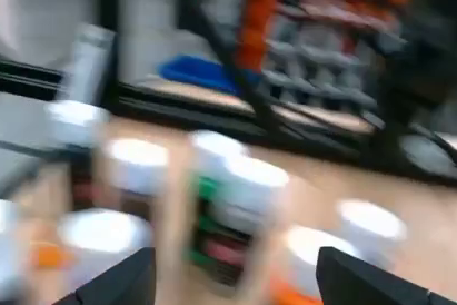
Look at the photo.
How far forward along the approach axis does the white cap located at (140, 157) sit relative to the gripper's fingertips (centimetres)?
approximately 11.0 cm
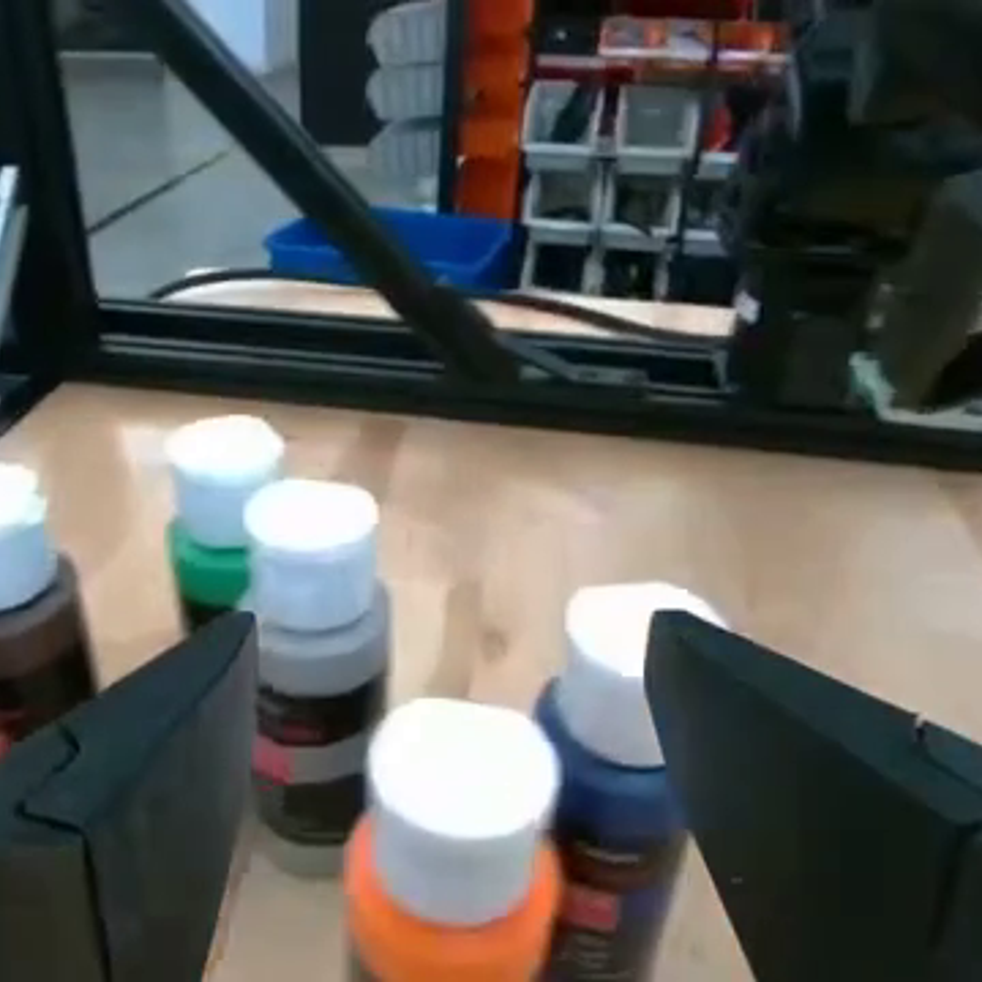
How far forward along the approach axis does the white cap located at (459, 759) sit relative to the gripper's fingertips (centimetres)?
approximately 1.0 cm
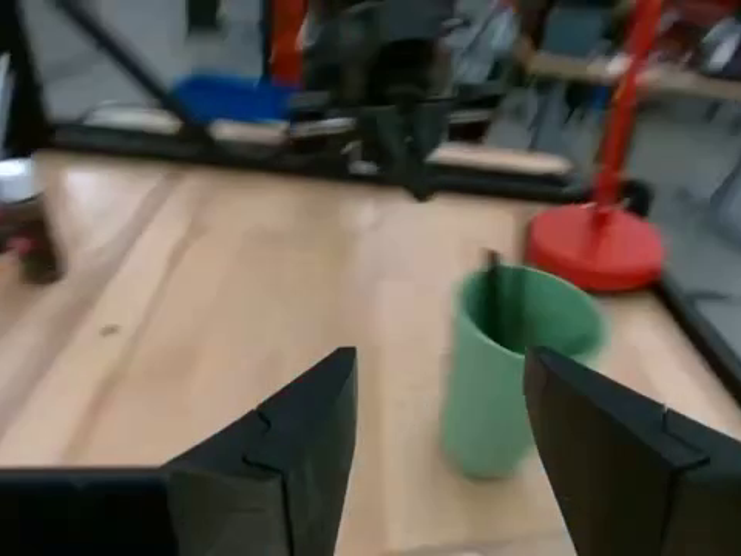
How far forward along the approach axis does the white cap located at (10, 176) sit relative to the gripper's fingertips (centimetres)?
approximately 27.7 cm
